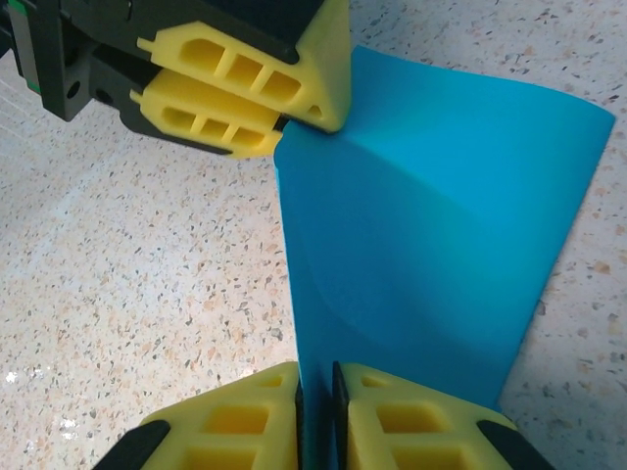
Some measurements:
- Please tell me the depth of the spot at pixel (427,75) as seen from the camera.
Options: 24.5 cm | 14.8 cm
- 14.8 cm
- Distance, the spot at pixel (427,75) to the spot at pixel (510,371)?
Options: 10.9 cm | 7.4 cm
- 10.9 cm
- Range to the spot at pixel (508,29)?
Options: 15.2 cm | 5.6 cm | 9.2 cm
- 15.2 cm
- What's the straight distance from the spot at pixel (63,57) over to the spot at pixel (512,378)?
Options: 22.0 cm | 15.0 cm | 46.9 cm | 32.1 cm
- 15.0 cm
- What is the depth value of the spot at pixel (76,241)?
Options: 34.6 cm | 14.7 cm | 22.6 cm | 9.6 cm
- 22.6 cm
